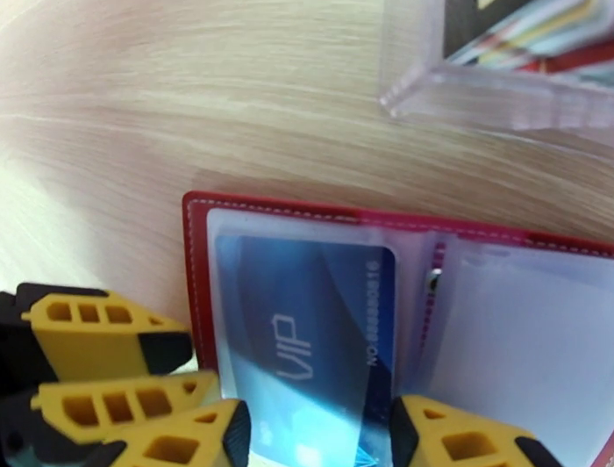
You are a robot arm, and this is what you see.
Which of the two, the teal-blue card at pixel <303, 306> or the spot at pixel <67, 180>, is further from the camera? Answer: the spot at pixel <67, 180>
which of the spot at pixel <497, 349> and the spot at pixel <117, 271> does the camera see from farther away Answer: the spot at pixel <117, 271>
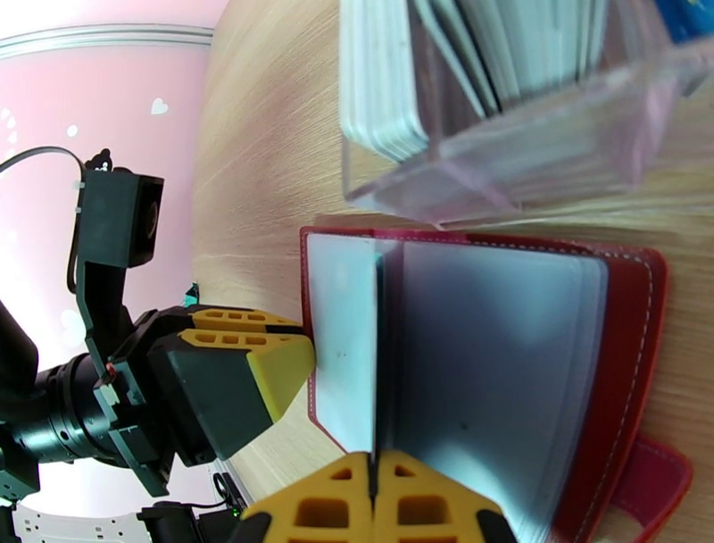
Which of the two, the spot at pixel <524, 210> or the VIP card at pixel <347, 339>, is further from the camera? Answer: the VIP card at pixel <347, 339>
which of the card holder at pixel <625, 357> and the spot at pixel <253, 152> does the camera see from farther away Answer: the spot at pixel <253, 152>
